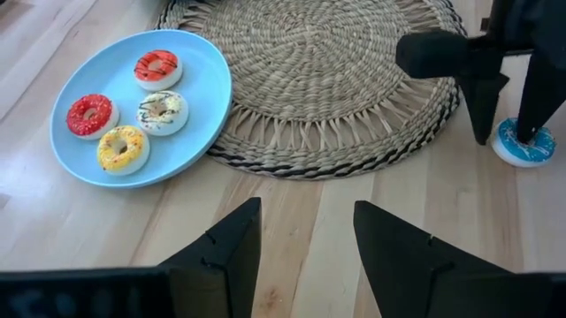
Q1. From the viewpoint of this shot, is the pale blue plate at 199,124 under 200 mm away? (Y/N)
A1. N

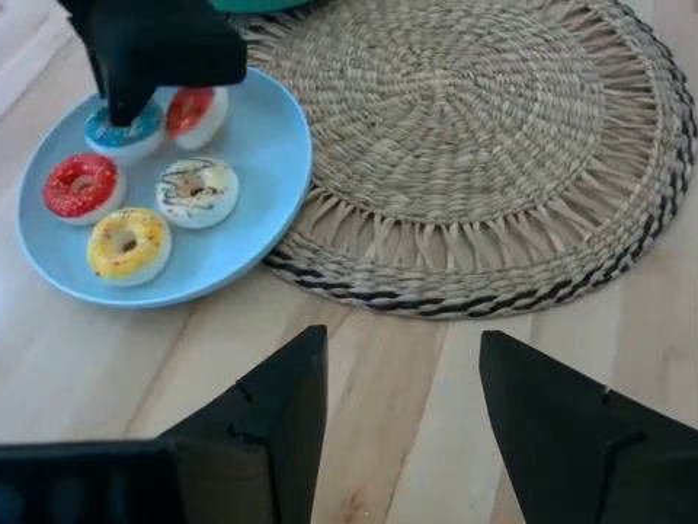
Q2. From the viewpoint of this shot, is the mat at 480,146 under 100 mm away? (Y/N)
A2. N

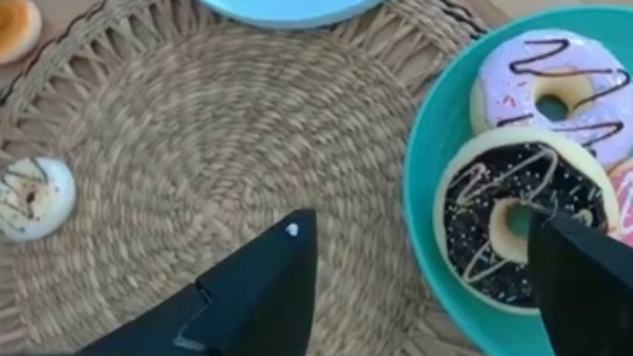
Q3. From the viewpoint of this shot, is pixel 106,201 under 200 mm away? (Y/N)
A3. N

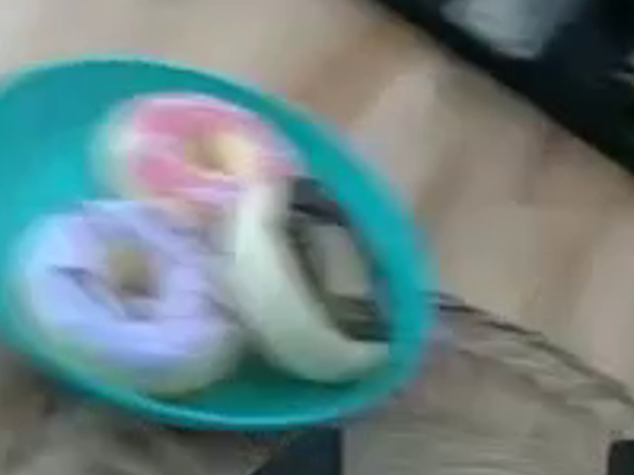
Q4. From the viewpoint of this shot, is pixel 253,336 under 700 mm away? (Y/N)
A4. Y

